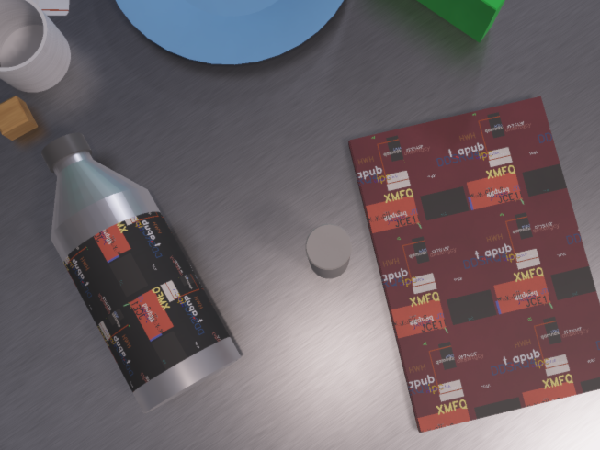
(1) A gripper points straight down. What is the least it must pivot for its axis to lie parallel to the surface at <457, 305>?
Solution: ~90 deg
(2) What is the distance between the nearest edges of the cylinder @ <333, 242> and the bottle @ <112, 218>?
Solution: ~0.07 metres
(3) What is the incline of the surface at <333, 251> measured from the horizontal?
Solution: ~0 deg
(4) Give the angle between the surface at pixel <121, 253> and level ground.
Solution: ~10 deg
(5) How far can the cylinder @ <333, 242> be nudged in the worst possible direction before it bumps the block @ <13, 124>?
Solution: ~0.22 metres
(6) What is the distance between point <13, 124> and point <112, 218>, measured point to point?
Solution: ~0.12 metres
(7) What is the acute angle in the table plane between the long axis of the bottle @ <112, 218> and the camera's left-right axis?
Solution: ~60 deg
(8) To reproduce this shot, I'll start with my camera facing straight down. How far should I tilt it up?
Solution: ~8 deg
